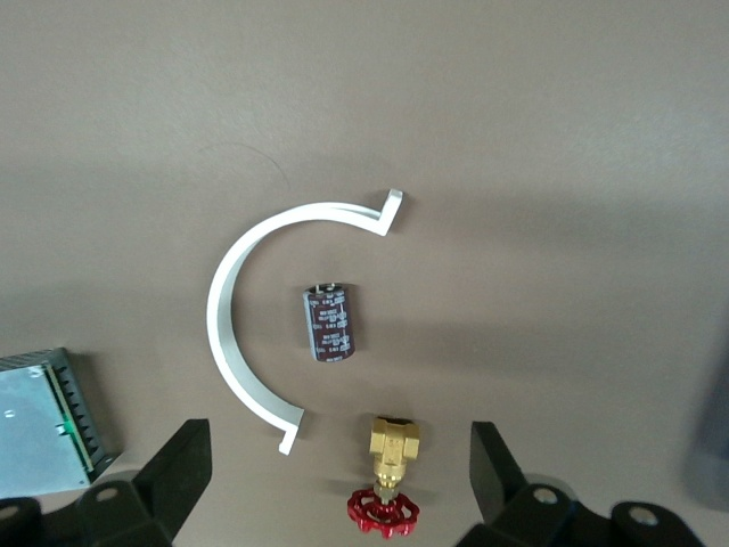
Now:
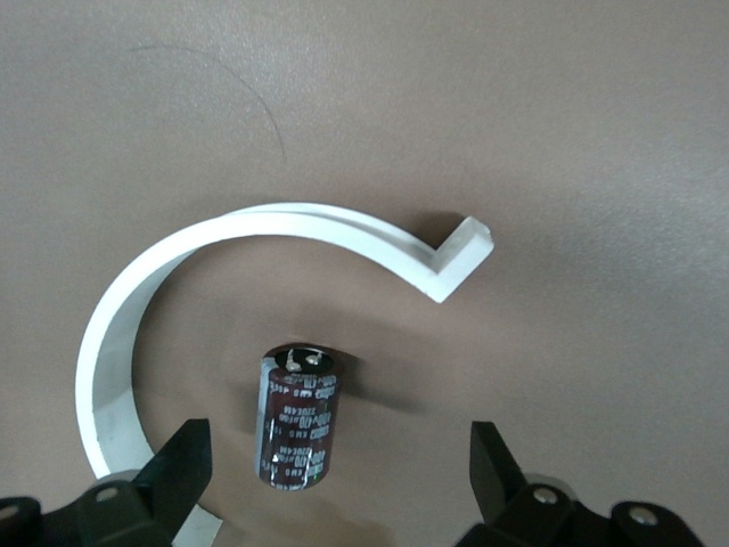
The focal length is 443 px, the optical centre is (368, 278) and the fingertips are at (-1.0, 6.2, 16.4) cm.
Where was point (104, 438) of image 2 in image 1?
[228, 360]
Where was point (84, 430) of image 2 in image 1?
[217, 358]
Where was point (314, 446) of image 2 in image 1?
[342, 332]
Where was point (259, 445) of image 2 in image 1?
[312, 339]
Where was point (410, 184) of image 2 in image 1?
[358, 180]
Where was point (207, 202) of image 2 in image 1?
[254, 218]
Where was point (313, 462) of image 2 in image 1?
[343, 342]
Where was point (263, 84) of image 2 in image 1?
[269, 150]
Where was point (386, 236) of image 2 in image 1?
[351, 209]
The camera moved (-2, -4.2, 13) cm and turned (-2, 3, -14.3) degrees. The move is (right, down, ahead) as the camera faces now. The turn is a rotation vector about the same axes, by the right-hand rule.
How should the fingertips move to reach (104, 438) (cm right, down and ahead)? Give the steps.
In image 1: (228, 360)
Lens distortion: small
Without the rotation = (228, 360) rotated by (2, -3, 14.3) degrees = (189, 305)
Disparity in y = 305 - 438 = -133 px
Pixels from centre = 305 - 278 = 27 px
Depth = (focal length · move down - pixels from centre · move ahead) / disparity = (443 · (-4.2) - 27 · 13) / (-133) = (-1860.6 - 351) / (-133) = -2211.6 / (-133) = 16.6 cm
Right of the camera = (x - centre x) · depth / focal length = (104 - 368) · 16.6 / 443 = -9.9 cm
Down from the camera = (y - centre y) · depth / focal length = (438 - 278) · 16.6 / 443 = 6.0 cm
Offset = (right, down, depth) - fingertips = (-9.9, 6.0, 16.6) - (-1.0, 6.2, 16.4) = (-8.9, -0.2, 0.2) cm
Between the fingers? no
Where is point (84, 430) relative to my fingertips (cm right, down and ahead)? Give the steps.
In image 1: (217, 358)
Lens distortion: small
Without the rotation = (217, 358) rotated by (2, -3, 14.3) degrees = (178, 301)
Disparity in y = 301 - 430 = -129 px
Pixels from centre = 301 - 278 = 23 px
Depth = (focal length · move down - pixels from centre · move ahead) / disparity = (443 · (-4.2) - 23 · 13) / (-129) = (-1860.6 - 299) / (-129) = -2159.6 / (-129) = 16.7 cm
Right of the camera = (x - centre x) · depth / focal length = (84 - 368) · 16.7 / 443 = -10.7 cm
Down from the camera = (y - centre y) · depth / focal length = (430 - 278) · 16.7 / 443 = 5.7 cm
Offset = (right, down, depth) - fingertips = (-10.7, 5.7, 16.7) - (-1.0, 6.2, 16.4) = (-9.7, -0.5, 0.3) cm
Between the fingers? no
